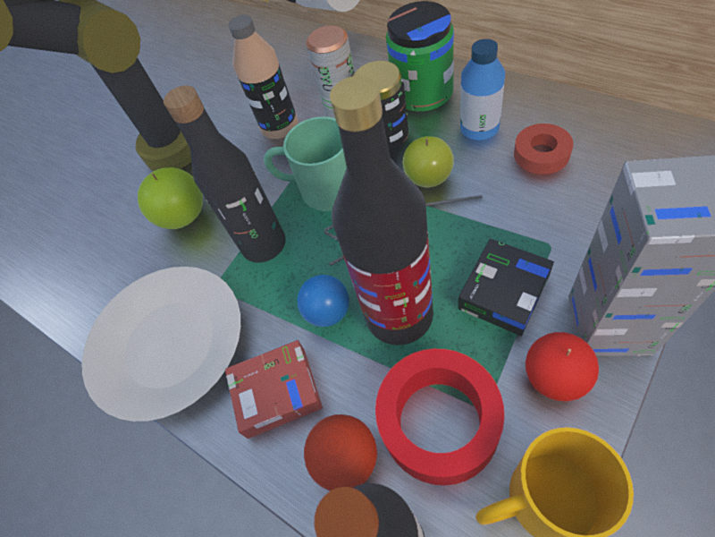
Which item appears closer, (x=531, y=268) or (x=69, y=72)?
(x=531, y=268)

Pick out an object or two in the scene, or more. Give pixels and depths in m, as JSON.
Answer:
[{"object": "ball", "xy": [340, 452], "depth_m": 0.420}, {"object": "box", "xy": [505, 286], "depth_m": 0.514}, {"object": "bottle", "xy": [226, 180], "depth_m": 0.497}]

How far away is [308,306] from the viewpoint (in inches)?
20.38

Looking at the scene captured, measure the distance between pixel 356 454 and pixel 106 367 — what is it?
32.0 cm

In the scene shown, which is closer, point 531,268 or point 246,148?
point 531,268

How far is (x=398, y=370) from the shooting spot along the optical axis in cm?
46.7

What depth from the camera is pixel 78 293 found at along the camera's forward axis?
641 mm

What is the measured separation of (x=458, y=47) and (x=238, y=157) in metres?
0.55

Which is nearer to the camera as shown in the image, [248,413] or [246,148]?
[248,413]

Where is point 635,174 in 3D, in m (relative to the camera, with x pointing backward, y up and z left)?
(-0.349, 0.066, -0.196)

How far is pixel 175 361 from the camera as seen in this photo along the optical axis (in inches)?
22.11

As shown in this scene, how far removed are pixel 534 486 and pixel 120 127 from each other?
0.78 m

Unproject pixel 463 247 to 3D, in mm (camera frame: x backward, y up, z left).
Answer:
(-582, 25, -124)

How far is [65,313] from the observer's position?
2.056ft

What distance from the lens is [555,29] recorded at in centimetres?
75.1

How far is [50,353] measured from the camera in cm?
150.8

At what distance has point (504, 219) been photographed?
1.949 ft

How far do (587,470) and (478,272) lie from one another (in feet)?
0.69
